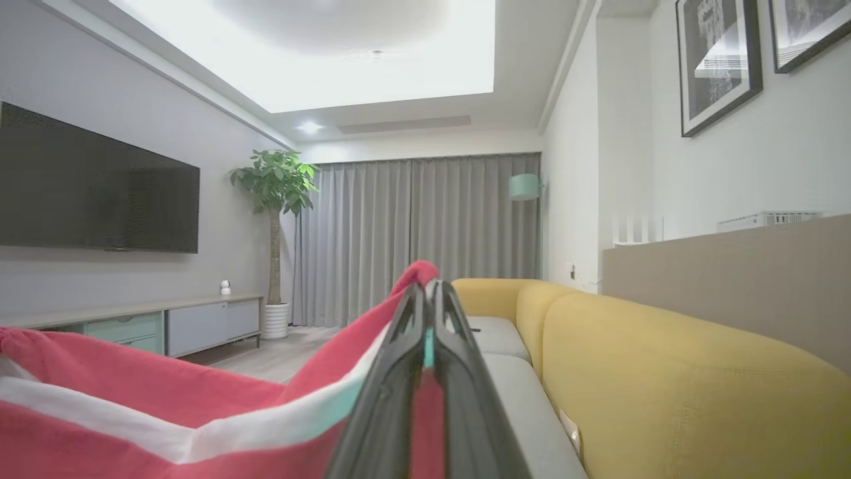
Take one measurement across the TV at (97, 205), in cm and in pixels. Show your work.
Actual size ≈ 71.1 cm
Opposite edges: (95, 249), (101, 135)
Size in pixels = sqrt((101 - 95)^2 + (249 - 135)^2) = 114 px
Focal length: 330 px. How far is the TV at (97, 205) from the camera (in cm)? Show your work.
Distance from the camera = focal length * actual size / size in pixels = 330 * 71.1 / 114 = 205.8 cm
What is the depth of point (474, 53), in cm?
247.0
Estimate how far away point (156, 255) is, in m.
2.423
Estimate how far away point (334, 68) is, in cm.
267.6
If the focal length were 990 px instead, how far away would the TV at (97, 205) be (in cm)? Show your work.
Distance from the camera = focal length * actual size / size in pixels = 990 * 71.1 / 114 = 617.4 cm
